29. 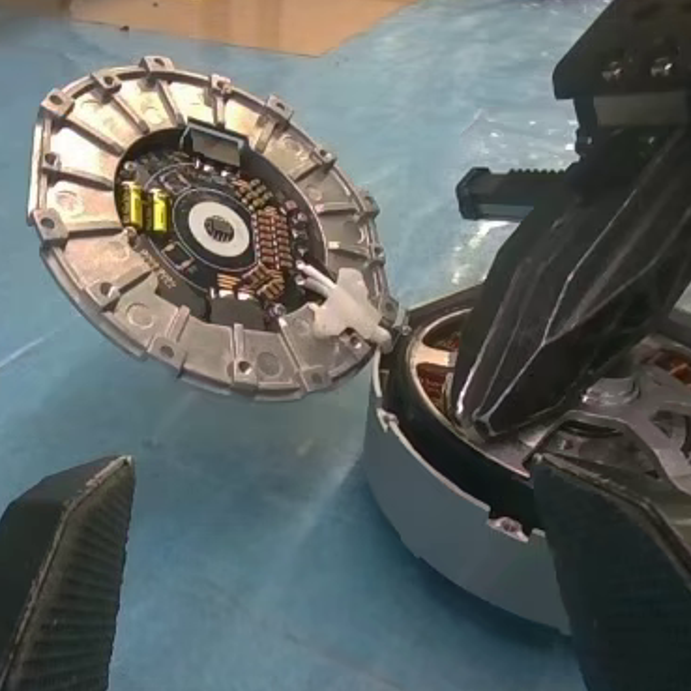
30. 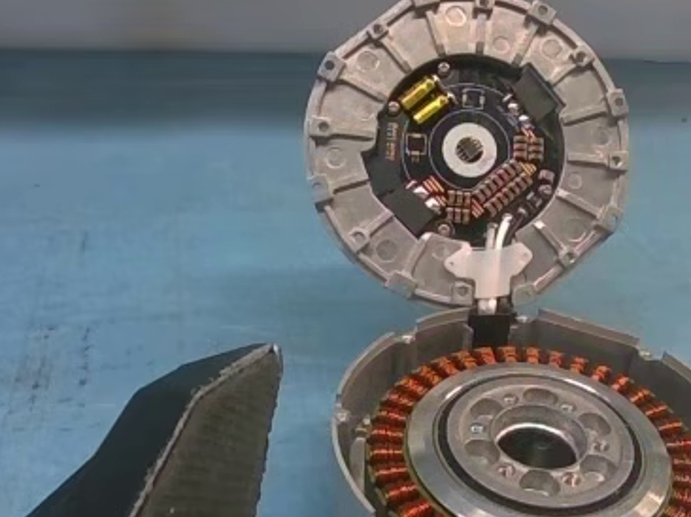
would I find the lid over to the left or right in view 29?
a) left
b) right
a
